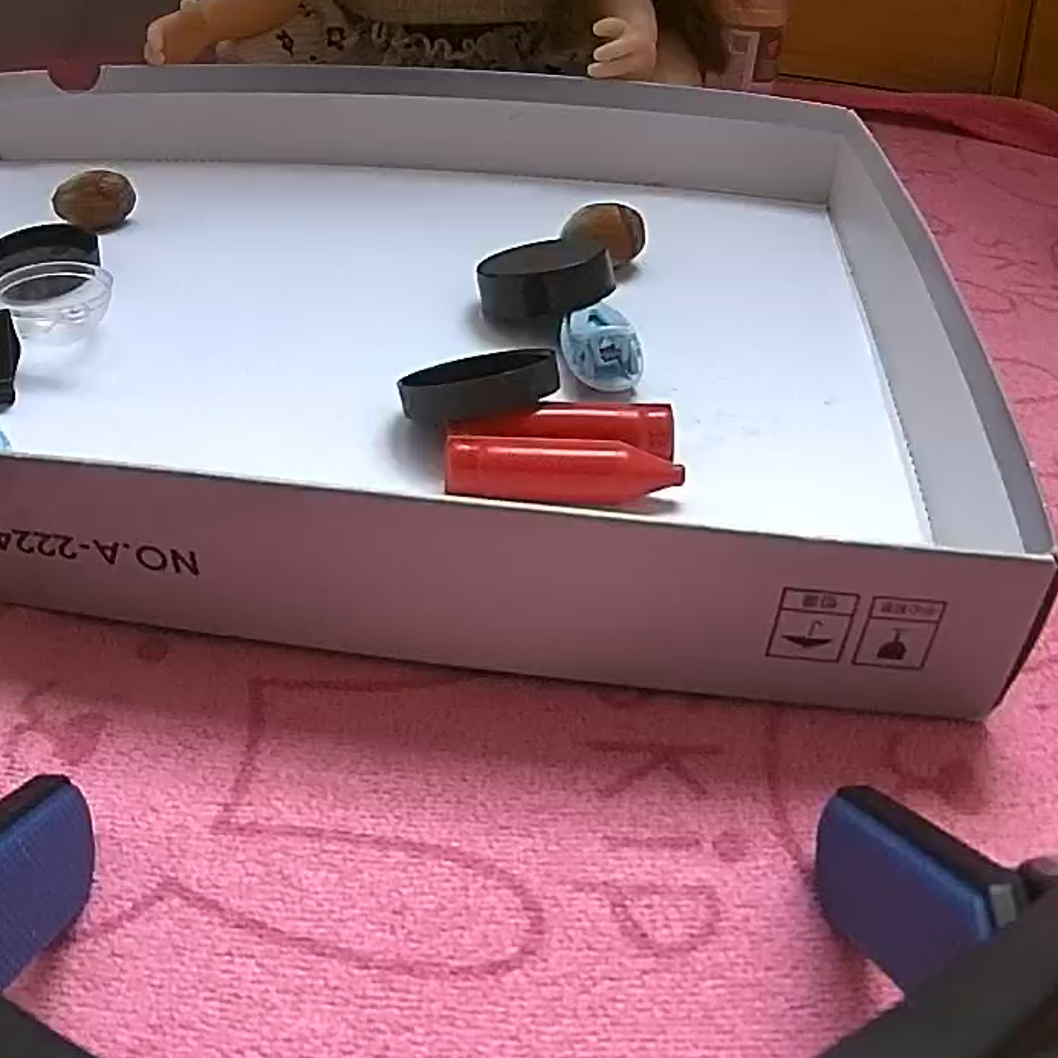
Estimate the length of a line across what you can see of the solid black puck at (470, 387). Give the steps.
Real span ≈ 3.3 cm
Endpoints: (401, 401), (559, 370)
Span in the image = √((559 − 401)² + (401 − 370)²) = 161 px
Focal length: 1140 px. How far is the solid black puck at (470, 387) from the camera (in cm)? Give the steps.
Distance = focal length × real span / span in the image = 1140 × 3.3 / 161 = 23.4 cm
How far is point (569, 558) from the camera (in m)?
0.165
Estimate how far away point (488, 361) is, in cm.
24.5
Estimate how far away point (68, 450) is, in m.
0.233
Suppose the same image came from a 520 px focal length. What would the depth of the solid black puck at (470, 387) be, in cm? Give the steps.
Distance = focal length × real span / span in the image = 520 × 3.3 / 161 = 10.7 cm
